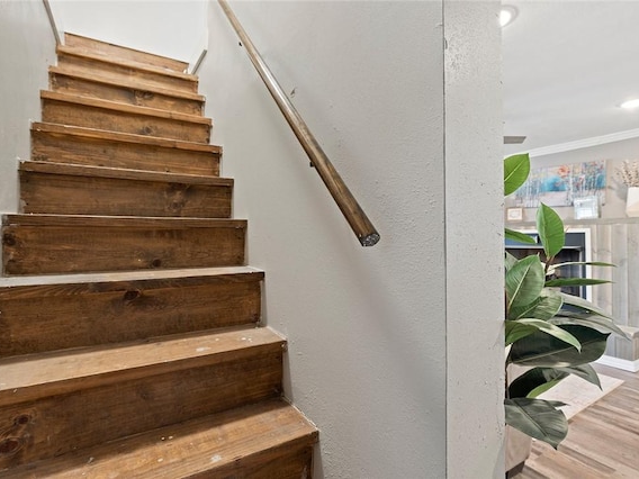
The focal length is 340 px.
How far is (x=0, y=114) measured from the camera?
1.03 metres

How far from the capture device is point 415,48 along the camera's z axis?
0.64 meters

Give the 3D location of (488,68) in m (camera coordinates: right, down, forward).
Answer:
(0.34, -0.34, 0.68)

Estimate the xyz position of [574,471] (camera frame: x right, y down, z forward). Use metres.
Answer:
(1.33, 1.21, 1.79)

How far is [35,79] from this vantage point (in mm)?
1479

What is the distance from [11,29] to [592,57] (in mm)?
3102

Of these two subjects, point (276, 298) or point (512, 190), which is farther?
point (276, 298)

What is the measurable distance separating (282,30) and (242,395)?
4.06 ft

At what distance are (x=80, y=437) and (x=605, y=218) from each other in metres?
4.65

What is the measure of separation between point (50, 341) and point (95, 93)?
1.52 metres

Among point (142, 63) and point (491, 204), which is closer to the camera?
point (491, 204)

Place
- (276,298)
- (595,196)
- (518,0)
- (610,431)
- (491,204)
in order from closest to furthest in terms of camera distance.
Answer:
(491,204), (276,298), (518,0), (610,431), (595,196)

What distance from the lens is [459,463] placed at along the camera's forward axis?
23.9 inches

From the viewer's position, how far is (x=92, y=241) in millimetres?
1181

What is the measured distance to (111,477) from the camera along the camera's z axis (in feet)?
2.49

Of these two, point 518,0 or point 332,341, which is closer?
point 332,341

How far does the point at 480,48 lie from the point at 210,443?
3.65 feet

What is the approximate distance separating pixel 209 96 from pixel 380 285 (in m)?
1.86

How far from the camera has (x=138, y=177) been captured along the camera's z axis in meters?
1.38

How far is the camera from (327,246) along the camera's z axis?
93 centimetres

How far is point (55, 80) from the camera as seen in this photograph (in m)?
1.78

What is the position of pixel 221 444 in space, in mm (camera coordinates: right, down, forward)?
(-259, 539, 889)

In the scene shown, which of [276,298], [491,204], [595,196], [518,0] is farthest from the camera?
[595,196]
